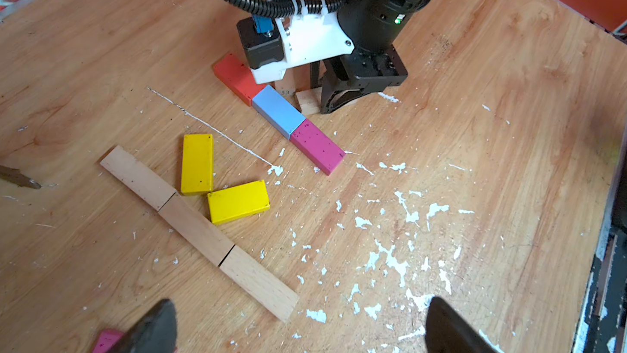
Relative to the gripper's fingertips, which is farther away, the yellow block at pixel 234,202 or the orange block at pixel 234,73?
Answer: orange block
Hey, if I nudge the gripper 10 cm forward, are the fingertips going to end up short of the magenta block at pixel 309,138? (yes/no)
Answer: Yes.
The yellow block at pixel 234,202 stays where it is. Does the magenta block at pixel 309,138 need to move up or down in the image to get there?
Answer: down
